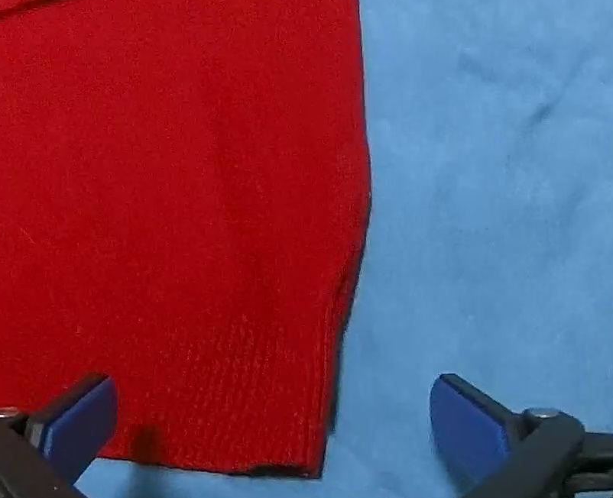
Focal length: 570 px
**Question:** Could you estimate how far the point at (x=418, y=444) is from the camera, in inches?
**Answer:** From the lens, the point at (x=418, y=444) is about 6.7 inches away.

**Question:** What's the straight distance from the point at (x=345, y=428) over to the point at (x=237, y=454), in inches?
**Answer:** The distance of the point at (x=345, y=428) from the point at (x=237, y=454) is about 1.4 inches.

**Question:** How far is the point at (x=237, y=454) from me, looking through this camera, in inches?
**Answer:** From where the picture was taken, the point at (x=237, y=454) is about 6.6 inches away.

